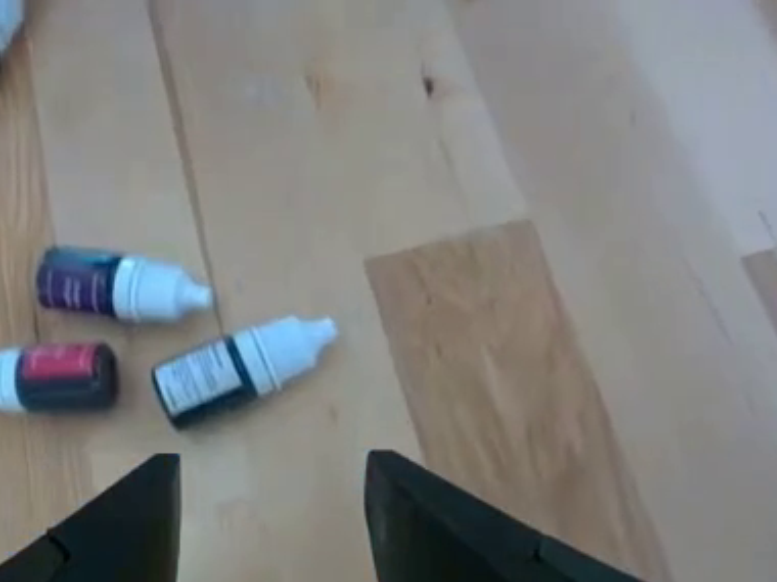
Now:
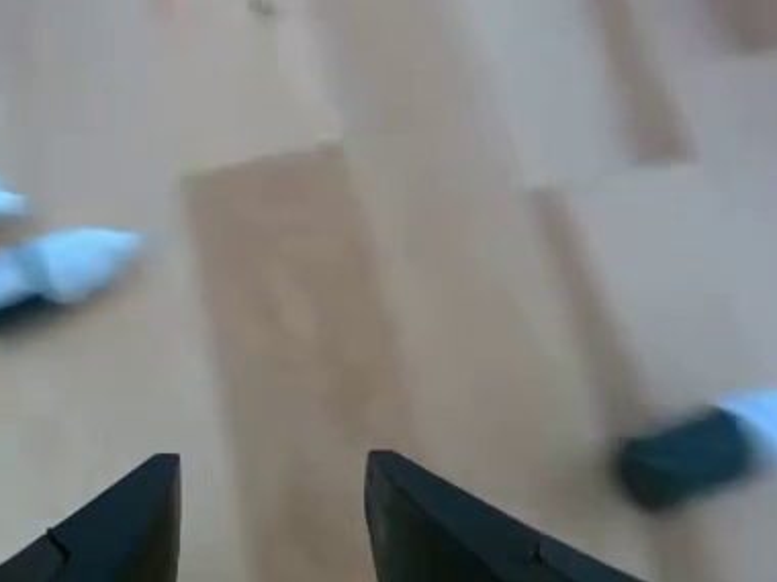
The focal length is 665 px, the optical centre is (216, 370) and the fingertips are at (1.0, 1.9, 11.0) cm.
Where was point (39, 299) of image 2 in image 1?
[238, 390]
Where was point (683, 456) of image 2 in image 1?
out of view
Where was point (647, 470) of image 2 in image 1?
out of view
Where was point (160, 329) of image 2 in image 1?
[358, 416]
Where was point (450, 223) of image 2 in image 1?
[657, 295]
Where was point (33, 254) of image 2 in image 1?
[227, 345]
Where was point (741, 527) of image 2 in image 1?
out of view
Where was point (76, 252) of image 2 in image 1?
[272, 341]
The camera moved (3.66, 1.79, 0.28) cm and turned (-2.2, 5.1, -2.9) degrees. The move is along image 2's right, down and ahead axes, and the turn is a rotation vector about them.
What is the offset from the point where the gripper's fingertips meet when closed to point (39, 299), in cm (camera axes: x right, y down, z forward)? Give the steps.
In image 1: (238, 390)
Lens distortion: small
Corrected for the turn = (238, 390) rotated by (2.2, -5.1, 2.9) degrees = (178, 364)
Disparity in x = 178 - 39 = 139 px
Pixels from centre = 178 - 216 = -38 px
Depth = (focal length * move right - pixels from centre * move ahead) / disparity = (665 * 3.66 - (-38) * 0.28) / 139 = (2433.9 - (-10.64)) / 139 = 2444.54 / 139 = 17.6 cm
Right of the camera = (x - centre x) * depth / focal length = (39 - 216) * 17.6 / 665 = -4.7 cm
Down from the camera = (y - centre y) * depth / focal length = (299 - 370) * 17.6 / 665 = -1.9 cm
Offset = (right, down, depth) - fingertips = (-4.7, -1.9, 17.6) - (1.0, 1.9, 11.0) = (-5.7, -3.8, 6.6) cm
Between the fingers? no
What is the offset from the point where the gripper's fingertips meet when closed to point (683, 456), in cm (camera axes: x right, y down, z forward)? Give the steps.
In image 1: out of view, so can't triangulate
Estimated depth ≈ 14.2 cm
Right of the camera = (x - centre x) * depth / focal length = (683 - 216) * 14.2 / 665 = 10.0 cm
Down from the camera = (y - centre y) * depth / focal length = (456 - 370) * 14.2 / 665 = 1.8 cm
Offset = (right, down, depth) - fingertips = (10.0, 1.8, 14.2) - (1.0, 1.9, 11.0) = (9.0, -0.1, 3.2) cm
Between the fingers? no
